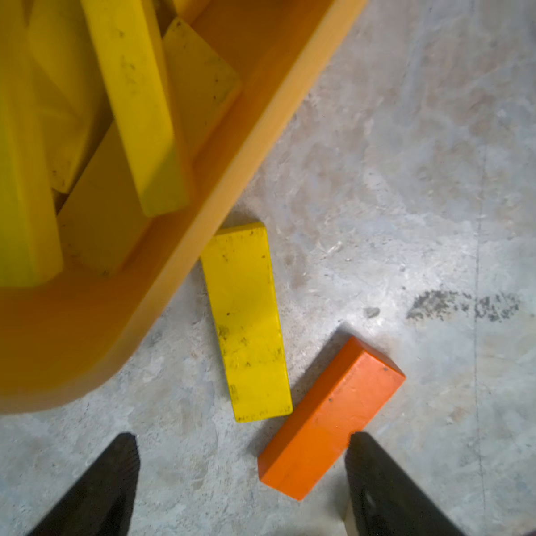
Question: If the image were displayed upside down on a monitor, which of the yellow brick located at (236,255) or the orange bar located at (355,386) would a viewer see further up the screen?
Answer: the orange bar

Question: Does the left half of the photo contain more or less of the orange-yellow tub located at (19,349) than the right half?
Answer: more

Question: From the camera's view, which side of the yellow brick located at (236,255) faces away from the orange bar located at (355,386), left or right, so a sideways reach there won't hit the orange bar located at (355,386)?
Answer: left

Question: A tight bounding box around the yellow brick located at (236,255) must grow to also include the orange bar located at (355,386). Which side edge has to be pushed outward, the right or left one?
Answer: right

